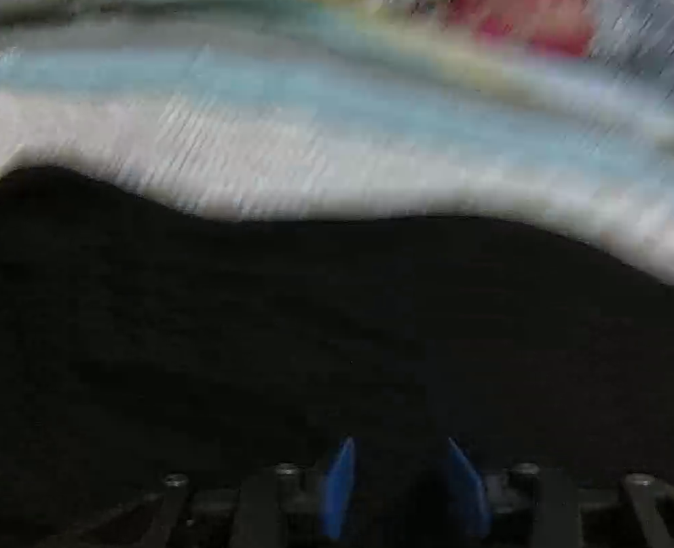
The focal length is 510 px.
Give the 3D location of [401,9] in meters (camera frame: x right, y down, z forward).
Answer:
(0.065, -0.310, 0.530)

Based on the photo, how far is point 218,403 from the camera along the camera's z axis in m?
0.160

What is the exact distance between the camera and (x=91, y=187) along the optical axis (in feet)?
0.673

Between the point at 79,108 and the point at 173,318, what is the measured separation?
0.817 feet

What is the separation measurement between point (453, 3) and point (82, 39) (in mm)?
415

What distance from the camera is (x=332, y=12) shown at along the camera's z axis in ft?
1.661

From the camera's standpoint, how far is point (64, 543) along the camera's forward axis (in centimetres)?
6.5

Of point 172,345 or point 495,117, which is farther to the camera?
point 495,117

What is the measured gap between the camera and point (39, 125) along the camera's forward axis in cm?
30.9

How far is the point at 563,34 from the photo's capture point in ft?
1.854

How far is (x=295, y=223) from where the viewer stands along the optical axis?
0.784 ft

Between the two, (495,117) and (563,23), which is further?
(563,23)

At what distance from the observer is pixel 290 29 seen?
49.8cm

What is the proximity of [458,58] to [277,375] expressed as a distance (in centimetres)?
45.3

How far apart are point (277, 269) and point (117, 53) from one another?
13.50 inches

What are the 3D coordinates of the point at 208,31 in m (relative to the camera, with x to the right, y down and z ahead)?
(-0.137, -0.248, 0.465)

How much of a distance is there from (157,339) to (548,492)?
0.137 metres

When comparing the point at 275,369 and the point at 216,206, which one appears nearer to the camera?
the point at 275,369

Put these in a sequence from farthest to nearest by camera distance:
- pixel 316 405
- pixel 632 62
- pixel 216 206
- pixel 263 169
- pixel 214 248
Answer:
pixel 632 62 → pixel 263 169 → pixel 216 206 → pixel 214 248 → pixel 316 405

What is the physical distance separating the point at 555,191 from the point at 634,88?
416 mm

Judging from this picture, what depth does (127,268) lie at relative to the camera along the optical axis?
0.612 feet

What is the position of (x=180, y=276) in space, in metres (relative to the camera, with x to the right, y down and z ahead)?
(-0.062, 0.000, 0.194)

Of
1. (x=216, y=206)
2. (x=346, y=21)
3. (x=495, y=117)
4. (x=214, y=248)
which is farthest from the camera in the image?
(x=346, y=21)
